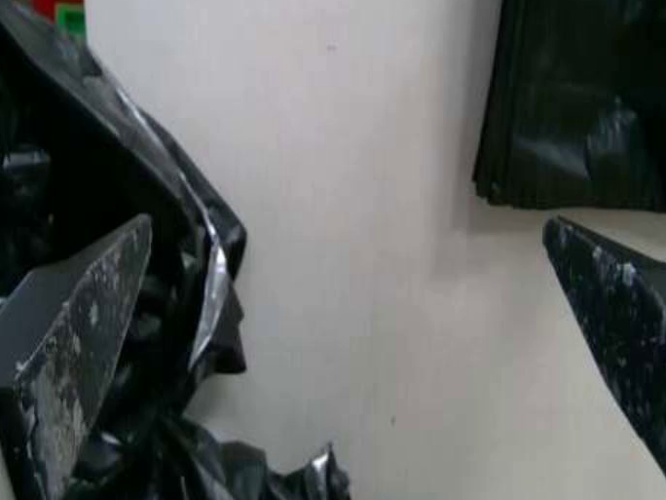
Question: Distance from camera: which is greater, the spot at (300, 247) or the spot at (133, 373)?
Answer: the spot at (300, 247)

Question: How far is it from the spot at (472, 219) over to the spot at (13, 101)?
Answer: 44.1 centimetres

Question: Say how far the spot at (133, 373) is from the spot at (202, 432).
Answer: 7.7 centimetres

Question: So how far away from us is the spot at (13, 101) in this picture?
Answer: 35.8 centimetres

